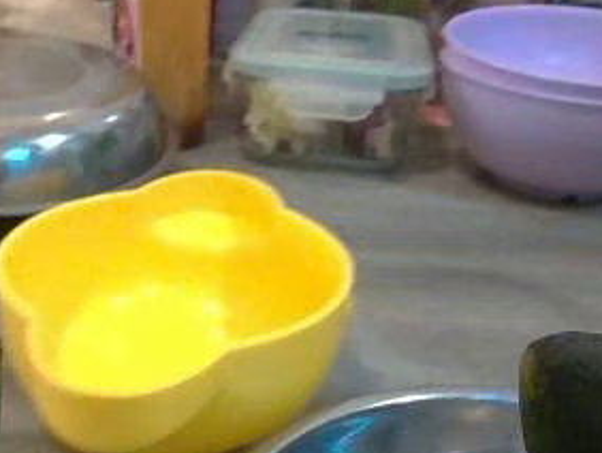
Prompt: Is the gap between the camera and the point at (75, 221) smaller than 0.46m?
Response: yep

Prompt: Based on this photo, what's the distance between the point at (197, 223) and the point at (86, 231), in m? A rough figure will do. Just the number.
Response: 0.04

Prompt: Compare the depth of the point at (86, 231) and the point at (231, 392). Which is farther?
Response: point at (86, 231)

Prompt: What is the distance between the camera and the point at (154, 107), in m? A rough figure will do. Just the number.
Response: 0.45

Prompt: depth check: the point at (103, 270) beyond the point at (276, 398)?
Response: yep

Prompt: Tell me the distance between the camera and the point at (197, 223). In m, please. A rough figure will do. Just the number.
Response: 0.32

